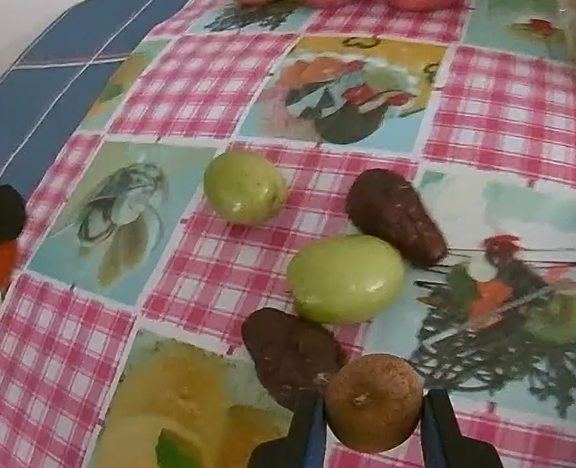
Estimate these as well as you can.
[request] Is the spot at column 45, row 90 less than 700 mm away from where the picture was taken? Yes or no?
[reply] yes
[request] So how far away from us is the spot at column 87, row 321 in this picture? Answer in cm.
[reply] 25.4 cm
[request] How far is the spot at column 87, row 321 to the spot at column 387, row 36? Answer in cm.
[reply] 28.5 cm
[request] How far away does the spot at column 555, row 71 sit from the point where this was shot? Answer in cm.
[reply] 26.6 cm
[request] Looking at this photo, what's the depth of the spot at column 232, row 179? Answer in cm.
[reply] 23.4 cm
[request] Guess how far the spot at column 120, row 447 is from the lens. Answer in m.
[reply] 0.207 m
